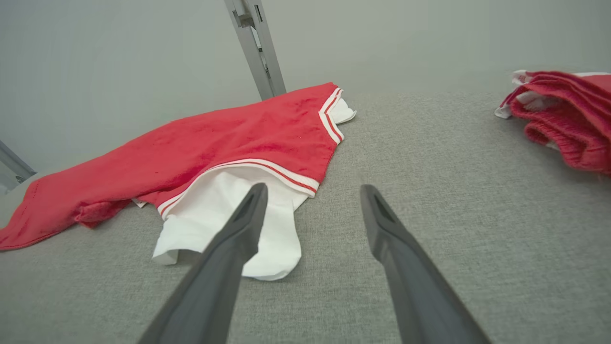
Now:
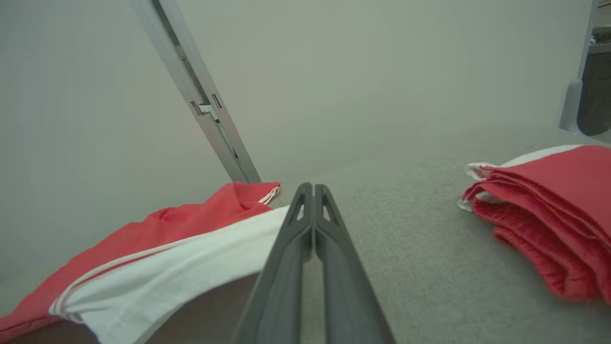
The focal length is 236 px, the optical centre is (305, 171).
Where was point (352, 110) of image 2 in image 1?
[394, 41]
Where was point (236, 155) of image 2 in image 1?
[268, 74]
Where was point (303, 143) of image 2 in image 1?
[337, 70]
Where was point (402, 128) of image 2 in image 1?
[440, 69]
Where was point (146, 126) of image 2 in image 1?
[185, 32]
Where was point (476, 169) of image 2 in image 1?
[521, 75]
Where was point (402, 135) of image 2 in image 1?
[438, 76]
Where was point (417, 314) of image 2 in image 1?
[448, 176]
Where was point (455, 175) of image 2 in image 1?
[495, 94]
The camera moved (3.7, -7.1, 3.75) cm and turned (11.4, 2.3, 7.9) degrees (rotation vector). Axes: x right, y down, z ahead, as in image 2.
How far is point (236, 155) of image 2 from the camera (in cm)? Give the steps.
Match in image 1: (268, 74)
Lens distortion: small
Without the rotation = (268, 74) rotated by (-11.4, -2.3, -7.9) degrees = (251, 131)
Disparity in y = 131 - 155 = -24 px
Pixels from centre = 131 - 171 = -40 px
Depth = (focal length * move down - pixels from centre * move ahead) / disparity = (236 * (-7.1) - (-40) * 3.75) / (-24) = (-1675.6 - (-150)) / (-24) = -1525.6 / (-24) = 63.6 cm
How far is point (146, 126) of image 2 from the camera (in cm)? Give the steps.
Match in image 1: (185, 32)
Lens distortion: small
Without the rotation = (185, 32) rotated by (-11.4, -2.3, -7.9) degrees = (170, 104)
Disparity in x = 170 - 146 = 24 px
Pixels from centre = 170 - 305 = -135 px
Depth = (focal length * move right - pixels from centre * move ahead) / disparity = (236 * 3.7 - (-135) * 3.75) / 24 = (873.2 - (-506.25)) / 24 = 1379.45 / 24 = 57.5 cm
